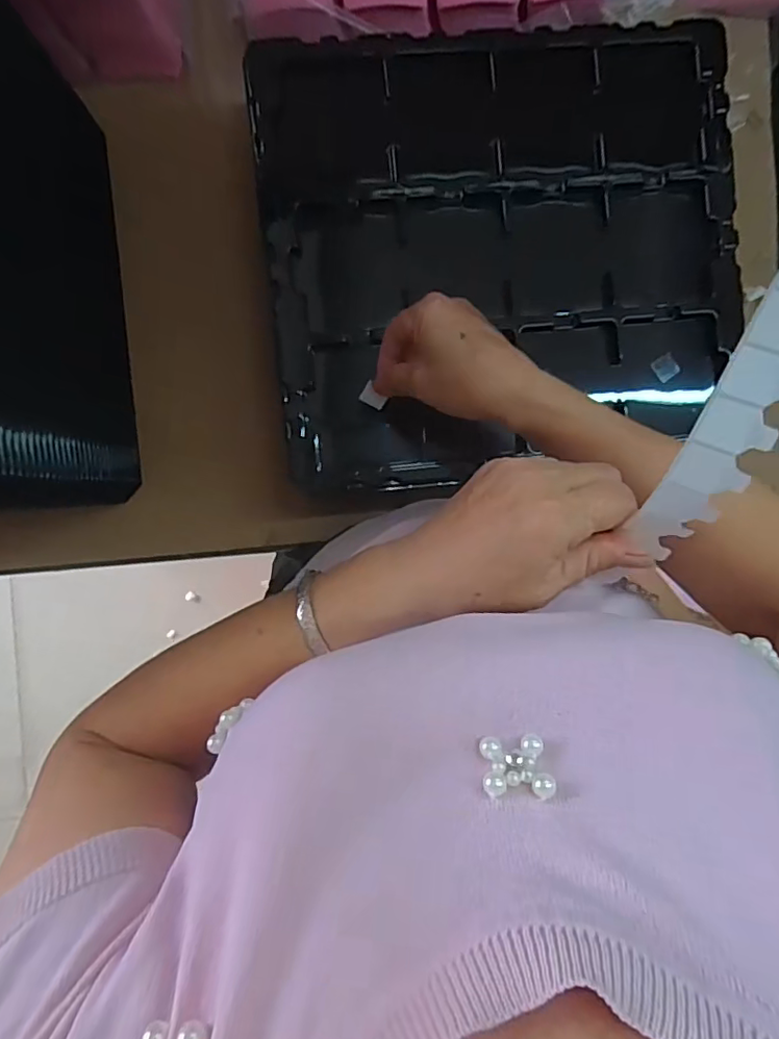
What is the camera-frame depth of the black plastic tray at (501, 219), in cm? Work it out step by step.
Edges: (266, 256), (736, 256)
Physical size across the line of sight ≈ 36.0 cm
Size in pixels = 736 - 266 = 470 px
Focal length ≈ 590 px
Distance = focal length × physical size / size in pixels = 590 × 36.0 / 470 = 45.2 cm
